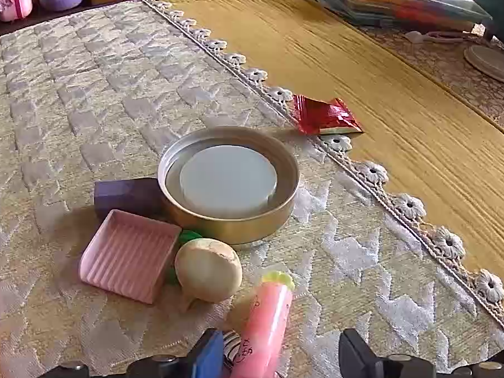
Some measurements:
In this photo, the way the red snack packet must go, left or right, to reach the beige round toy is left.
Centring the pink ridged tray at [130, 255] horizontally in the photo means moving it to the right.
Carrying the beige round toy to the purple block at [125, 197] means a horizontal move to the left in the frame.
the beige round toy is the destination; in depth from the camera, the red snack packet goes closer
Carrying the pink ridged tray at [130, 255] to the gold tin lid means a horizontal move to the right in the frame.
